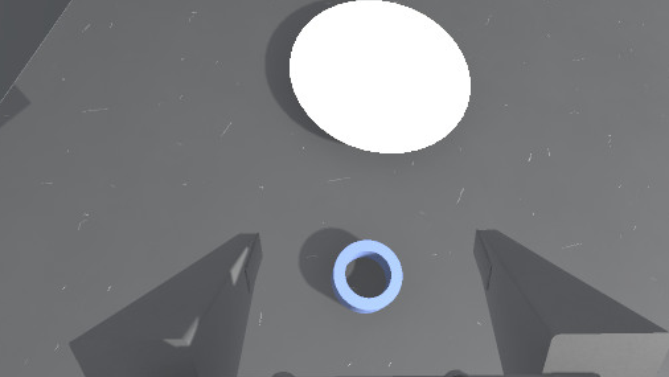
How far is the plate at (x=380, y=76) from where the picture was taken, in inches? Looks like 15.1 inches.
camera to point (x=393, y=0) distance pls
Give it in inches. Somewhere near 16.6 inches.
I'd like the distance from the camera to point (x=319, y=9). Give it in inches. It's 16.1 inches away.
